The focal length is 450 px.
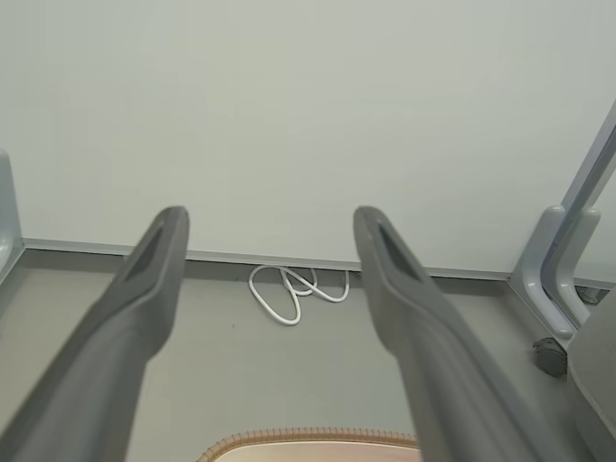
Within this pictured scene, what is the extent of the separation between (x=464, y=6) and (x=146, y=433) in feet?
2.35

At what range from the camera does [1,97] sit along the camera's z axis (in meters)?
0.58

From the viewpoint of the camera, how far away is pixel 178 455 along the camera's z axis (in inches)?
22.51

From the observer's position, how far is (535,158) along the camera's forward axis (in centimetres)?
76.2

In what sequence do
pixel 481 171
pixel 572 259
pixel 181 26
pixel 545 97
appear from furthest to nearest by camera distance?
pixel 572 259
pixel 481 171
pixel 545 97
pixel 181 26

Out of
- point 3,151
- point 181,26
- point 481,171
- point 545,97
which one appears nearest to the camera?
point 181,26

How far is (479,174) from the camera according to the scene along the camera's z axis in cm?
76.4

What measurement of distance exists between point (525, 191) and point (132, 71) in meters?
0.68

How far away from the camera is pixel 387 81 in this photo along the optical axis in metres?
0.65

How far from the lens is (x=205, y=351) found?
0.71 metres

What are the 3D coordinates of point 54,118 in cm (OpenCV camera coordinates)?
(-36.7, -16.2, 61.1)

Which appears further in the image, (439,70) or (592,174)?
(592,174)

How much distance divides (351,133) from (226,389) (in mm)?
427

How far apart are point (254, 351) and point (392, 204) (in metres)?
0.34

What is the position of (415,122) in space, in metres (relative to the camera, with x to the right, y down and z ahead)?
(0.169, -0.171, 0.692)

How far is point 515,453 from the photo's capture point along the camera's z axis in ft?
0.18

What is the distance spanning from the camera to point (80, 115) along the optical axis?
24.13 inches

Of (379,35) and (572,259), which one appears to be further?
(572,259)

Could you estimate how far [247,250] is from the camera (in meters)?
0.79

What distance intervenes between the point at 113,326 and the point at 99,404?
14 millimetres

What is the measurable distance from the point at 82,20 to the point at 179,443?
0.56m

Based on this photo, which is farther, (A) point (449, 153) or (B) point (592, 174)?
(B) point (592, 174)

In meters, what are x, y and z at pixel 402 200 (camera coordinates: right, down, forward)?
(0.164, -0.054, 0.775)
